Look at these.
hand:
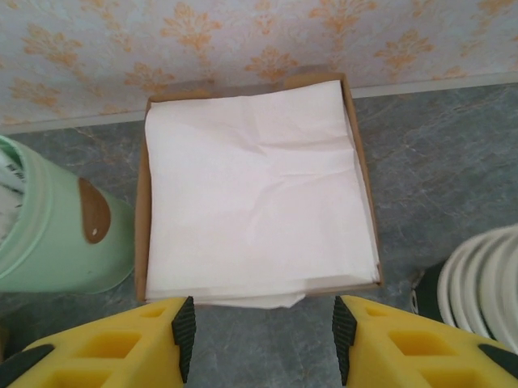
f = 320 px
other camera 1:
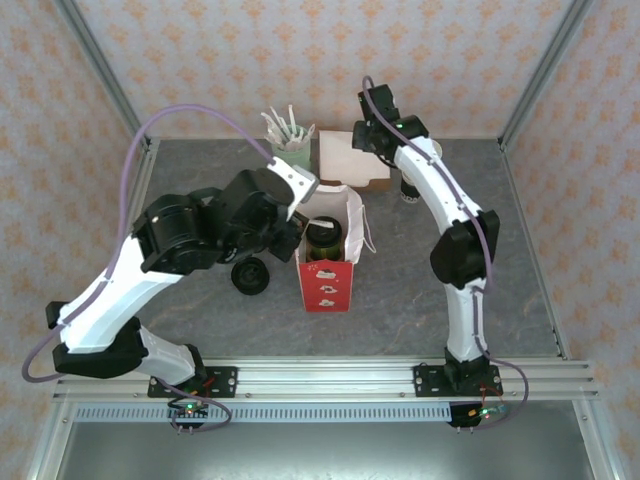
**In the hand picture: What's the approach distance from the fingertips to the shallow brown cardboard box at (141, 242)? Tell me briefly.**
16.9 cm more.

